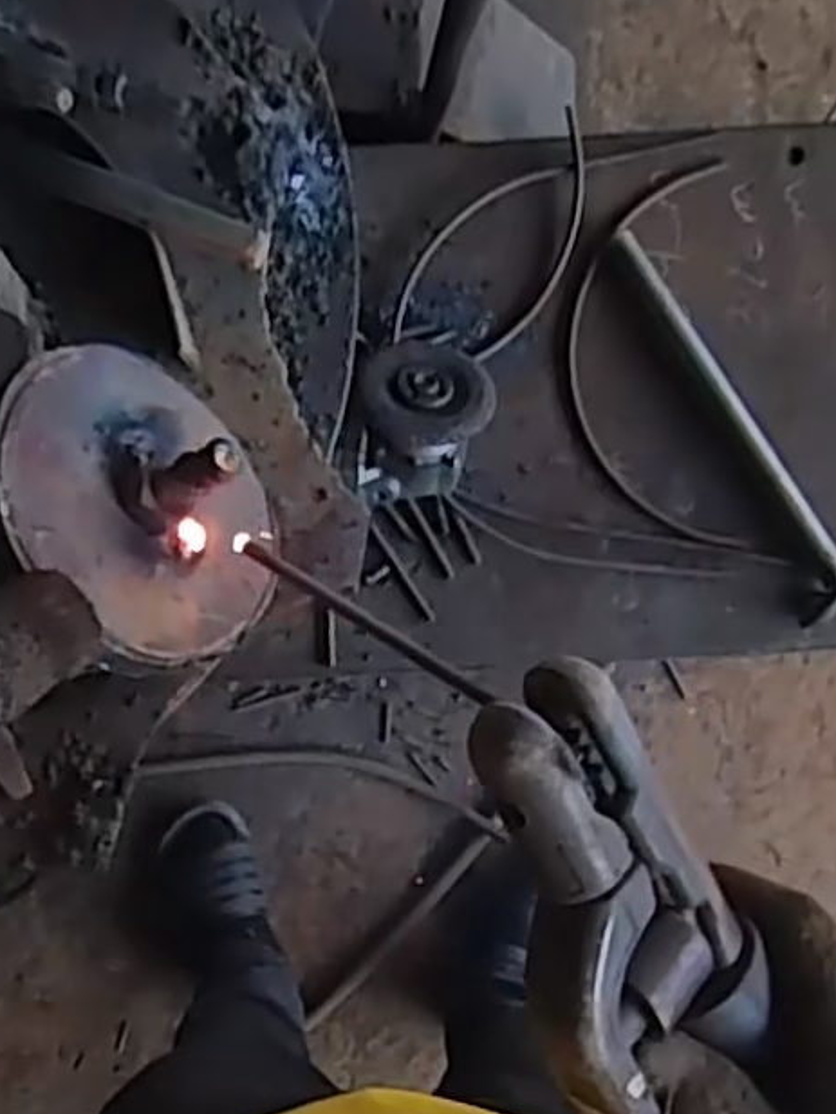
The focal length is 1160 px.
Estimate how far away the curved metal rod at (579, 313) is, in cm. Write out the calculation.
Opposite edges: (690, 165), (718, 550)
Physical size ≈ 23.7 cm
Size in the image = √((718 − 690)² + (550 − 165)²) = 386 px
Depth = focal length × physical size / size in the image = 1160 × 23.7 / 386 = 71.2 cm
